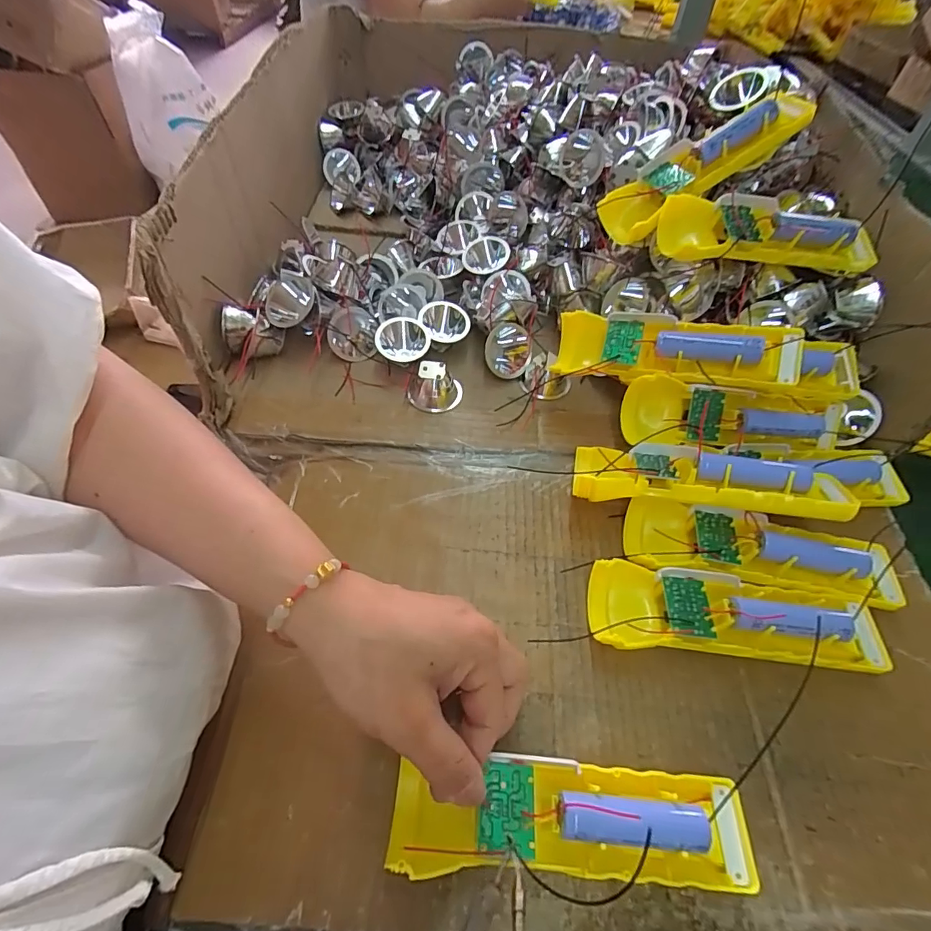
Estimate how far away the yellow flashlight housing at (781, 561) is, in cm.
29.4
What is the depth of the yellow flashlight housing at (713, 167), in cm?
35.7
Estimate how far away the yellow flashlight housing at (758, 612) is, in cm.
27.0
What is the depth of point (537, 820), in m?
0.20
